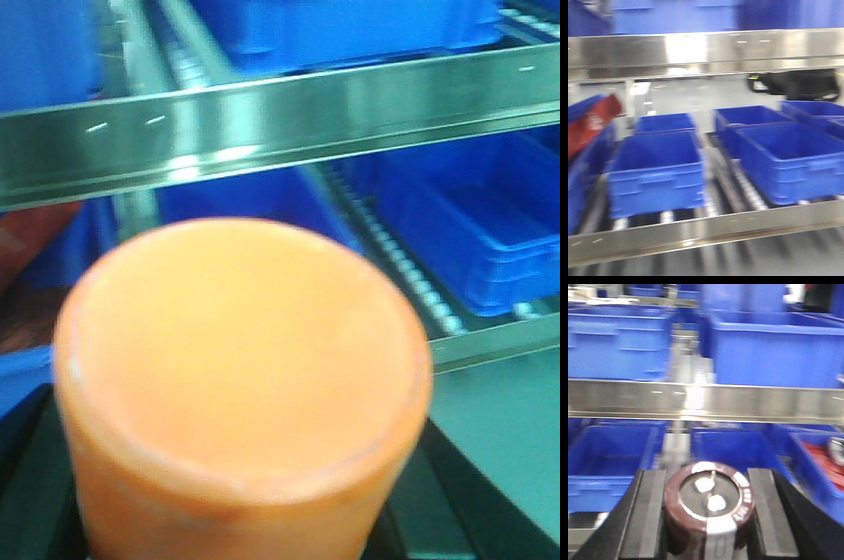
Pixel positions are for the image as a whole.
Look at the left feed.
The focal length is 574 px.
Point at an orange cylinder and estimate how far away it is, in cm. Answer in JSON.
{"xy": [244, 384], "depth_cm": 7.3}
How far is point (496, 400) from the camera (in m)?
1.341
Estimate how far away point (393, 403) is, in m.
0.071
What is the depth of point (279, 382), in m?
0.074
